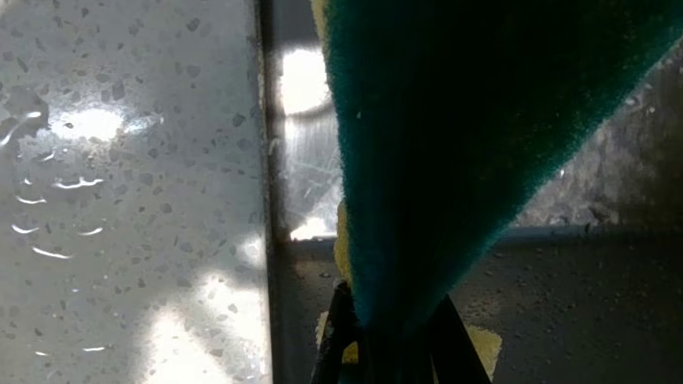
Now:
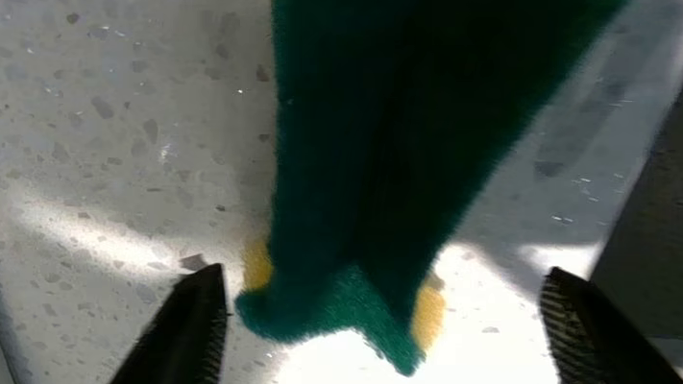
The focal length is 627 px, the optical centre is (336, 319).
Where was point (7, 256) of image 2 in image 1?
out of view
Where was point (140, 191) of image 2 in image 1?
out of view
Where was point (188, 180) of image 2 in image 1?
out of view
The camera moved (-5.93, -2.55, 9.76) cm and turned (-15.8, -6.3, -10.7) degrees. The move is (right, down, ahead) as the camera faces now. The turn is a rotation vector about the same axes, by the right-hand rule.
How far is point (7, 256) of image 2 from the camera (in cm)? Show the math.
Match in image 1: out of view, so can't triangulate
Depth by eye ≈ 15.8 cm
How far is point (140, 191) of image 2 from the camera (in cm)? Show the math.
Match in image 1: out of view, so can't triangulate
Depth by eye ≈ 14.3 cm
